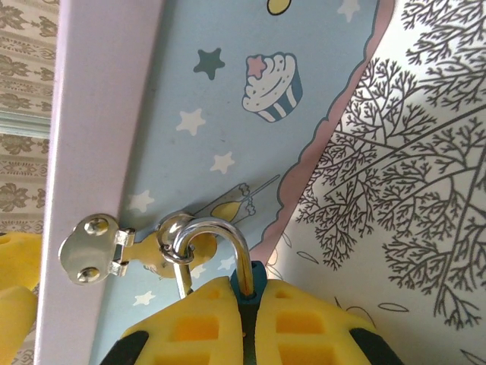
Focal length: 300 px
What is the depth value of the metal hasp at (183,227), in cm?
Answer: 8.4
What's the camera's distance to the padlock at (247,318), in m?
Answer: 0.084
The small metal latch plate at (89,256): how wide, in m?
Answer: 0.017
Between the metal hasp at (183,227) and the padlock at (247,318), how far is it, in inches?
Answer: 1.2
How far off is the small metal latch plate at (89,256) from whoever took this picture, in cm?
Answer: 7.8
